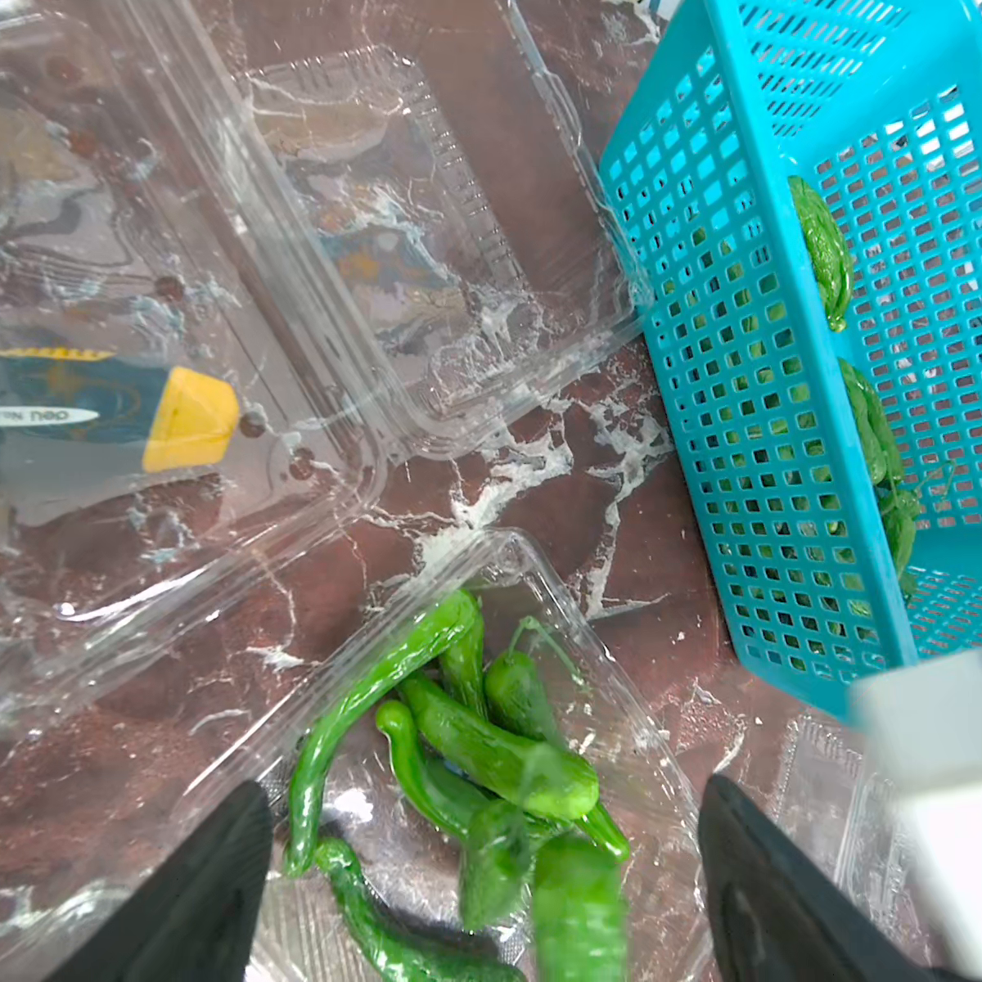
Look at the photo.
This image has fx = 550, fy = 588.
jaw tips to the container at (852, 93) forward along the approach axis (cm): 35
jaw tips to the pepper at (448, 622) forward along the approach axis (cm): 10
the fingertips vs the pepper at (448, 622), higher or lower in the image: lower
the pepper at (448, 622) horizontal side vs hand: left
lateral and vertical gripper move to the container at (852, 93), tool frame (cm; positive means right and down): 23, -14
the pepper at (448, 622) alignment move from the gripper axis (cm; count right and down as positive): -1, 5
